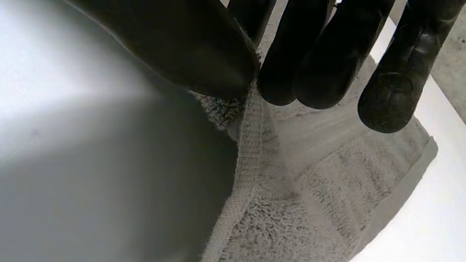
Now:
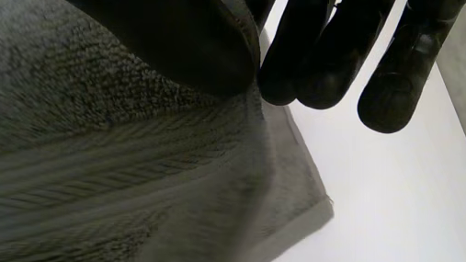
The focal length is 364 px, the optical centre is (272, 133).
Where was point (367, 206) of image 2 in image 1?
[438, 205]
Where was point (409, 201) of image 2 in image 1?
[461, 196]
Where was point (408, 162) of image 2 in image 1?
[447, 161]
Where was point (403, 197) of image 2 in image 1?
[456, 192]
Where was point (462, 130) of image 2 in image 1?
out of view
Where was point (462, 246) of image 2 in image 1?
out of view
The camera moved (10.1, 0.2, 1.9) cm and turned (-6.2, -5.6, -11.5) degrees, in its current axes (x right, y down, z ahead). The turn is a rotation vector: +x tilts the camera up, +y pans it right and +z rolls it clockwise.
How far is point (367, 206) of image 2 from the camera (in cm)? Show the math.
In image 1: (438, 205)
Lens distortion: small
Without the rotation = (438, 205) rotated by (6.2, 5.6, 11.5) degrees = (464, 203)
Shift in x = 464 - 367 = 97 px
Pixels from centre = 464 - 272 = 192 px
Depth = (focal length × move right - pixels from centre × move ahead) / shift = (364 × 10.1 - 192 × 1.9) / 97 = (3676.4 - 364.8) / 97 = 3311.6 / 97 = 34.1 cm
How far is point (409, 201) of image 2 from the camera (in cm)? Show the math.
In image 1: (461, 196)
Lens distortion: small
Without the rotation = (461, 196) rotated by (6.2, 5.6, 11.5) degrees = (491, 200)
Shift in x = 491 - 409 = 82 px
Pixels from centre = 491 - 272 = 219 px
Depth = (focal length × move right - pixels from centre × move ahead) / shift = (364 × 10.1 - 219 × 1.9) / 82 = (3676.4 - 416.1) / 82 = 3260.3 / 82 = 39.8 cm
